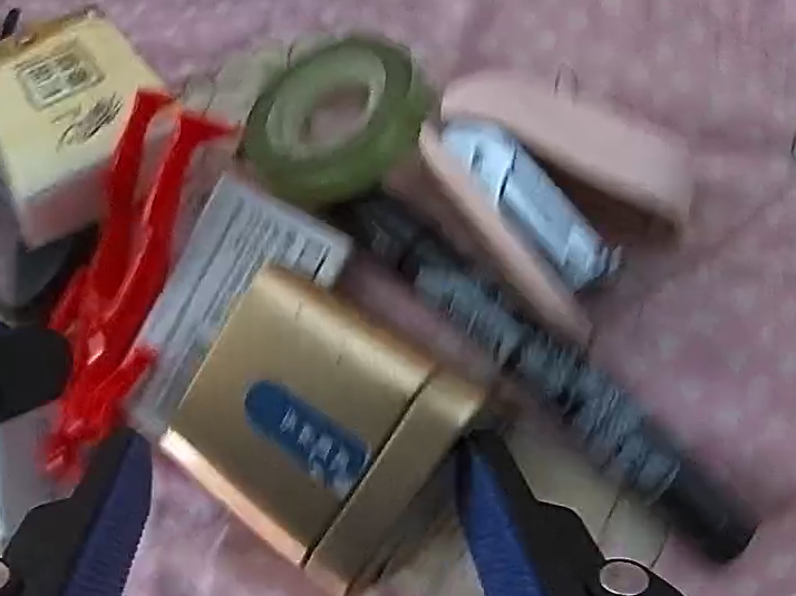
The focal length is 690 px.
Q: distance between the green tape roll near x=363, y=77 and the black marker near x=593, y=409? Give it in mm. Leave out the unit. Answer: 99
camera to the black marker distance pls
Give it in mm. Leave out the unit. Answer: 133
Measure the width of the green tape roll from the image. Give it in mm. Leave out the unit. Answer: 49
